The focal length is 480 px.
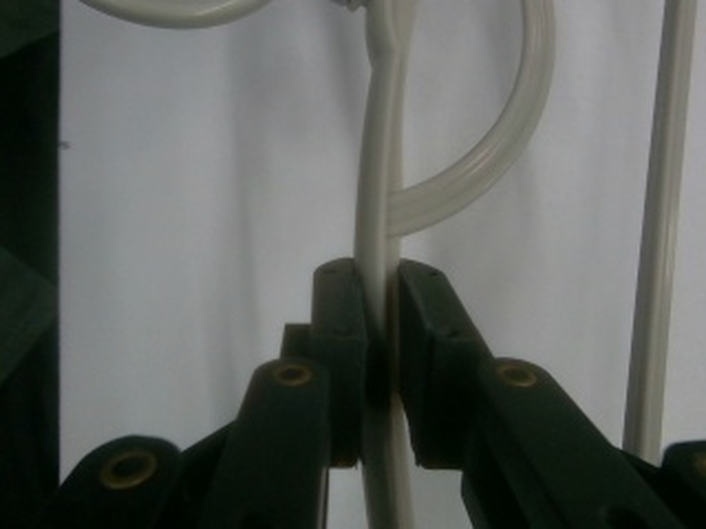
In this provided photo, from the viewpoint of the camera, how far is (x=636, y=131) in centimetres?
24.2

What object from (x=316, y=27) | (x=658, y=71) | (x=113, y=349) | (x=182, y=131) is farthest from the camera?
(x=658, y=71)

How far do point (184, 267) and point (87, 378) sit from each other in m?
0.051

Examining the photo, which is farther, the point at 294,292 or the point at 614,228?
the point at 614,228

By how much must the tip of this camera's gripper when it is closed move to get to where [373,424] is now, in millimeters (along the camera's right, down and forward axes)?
(1, 21, -24)

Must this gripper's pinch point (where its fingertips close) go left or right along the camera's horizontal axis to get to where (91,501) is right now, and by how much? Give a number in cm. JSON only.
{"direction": "left", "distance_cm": 2.9}

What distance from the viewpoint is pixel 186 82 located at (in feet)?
0.621

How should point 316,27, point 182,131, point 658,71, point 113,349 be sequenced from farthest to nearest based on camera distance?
point 658,71 > point 316,27 > point 182,131 > point 113,349

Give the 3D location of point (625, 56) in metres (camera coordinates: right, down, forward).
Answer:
(0.138, -0.106, 0.249)

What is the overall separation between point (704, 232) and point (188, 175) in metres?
0.243

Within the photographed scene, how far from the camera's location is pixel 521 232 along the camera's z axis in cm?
21.5

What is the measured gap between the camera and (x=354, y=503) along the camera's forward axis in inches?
6.92

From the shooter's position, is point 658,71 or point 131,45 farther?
point 658,71

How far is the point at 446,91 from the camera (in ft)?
0.717

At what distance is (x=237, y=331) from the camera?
177 mm

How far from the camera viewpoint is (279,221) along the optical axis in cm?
18.9

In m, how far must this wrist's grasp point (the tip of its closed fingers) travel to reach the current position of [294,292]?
0.077

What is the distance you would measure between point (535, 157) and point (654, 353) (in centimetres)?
10.3

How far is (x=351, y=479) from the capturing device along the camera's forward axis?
0.176 m

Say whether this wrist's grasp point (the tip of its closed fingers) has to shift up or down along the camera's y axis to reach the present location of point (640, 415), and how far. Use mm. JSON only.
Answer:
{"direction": "down", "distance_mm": 57}

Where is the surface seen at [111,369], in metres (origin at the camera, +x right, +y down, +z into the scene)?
(-0.085, 0.037, 0.164)

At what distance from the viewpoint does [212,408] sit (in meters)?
0.170

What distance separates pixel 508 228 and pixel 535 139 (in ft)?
0.152

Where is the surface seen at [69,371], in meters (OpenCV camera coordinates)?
(-0.098, 0.037, 0.160)

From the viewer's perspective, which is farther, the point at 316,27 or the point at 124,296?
the point at 316,27

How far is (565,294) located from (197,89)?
7.05 inches
